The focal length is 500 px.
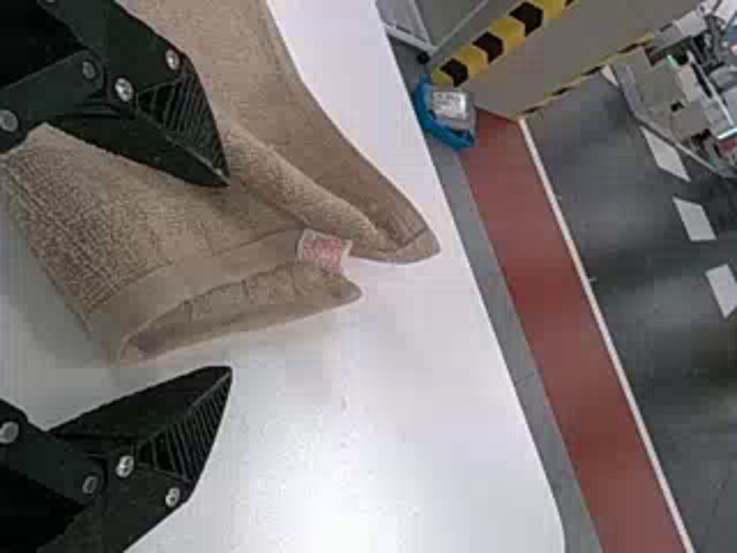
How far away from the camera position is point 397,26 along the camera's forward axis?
2047 mm

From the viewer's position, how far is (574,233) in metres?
2.882

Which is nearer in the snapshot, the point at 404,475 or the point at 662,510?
the point at 404,475

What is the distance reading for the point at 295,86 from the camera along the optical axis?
294 mm

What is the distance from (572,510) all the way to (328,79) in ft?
6.394

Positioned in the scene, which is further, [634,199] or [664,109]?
[664,109]

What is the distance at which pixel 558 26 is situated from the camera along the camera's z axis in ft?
6.585

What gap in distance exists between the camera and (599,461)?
2094 millimetres

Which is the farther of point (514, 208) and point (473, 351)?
point (514, 208)

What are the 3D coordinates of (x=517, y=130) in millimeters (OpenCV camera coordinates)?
(859, -844, 2812)

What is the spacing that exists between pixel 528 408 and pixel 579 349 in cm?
66.9

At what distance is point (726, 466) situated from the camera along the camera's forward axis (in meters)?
3.389

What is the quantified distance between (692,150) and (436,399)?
33.549 ft

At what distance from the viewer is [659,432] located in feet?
8.887

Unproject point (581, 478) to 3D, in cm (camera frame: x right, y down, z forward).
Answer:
(86.0, 81.3, 194.1)

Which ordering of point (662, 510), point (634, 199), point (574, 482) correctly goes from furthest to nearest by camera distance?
point (634, 199) > point (662, 510) > point (574, 482)

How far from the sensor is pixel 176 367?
211mm

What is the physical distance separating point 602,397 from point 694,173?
7.041 m

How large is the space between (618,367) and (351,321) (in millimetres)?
2745

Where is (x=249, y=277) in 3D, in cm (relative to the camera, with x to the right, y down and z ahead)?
(-5.5, 0.1, 24.0)

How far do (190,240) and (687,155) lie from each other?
9.512 m

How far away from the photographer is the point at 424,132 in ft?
6.726

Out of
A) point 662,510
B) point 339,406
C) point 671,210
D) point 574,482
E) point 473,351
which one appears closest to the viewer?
point 339,406
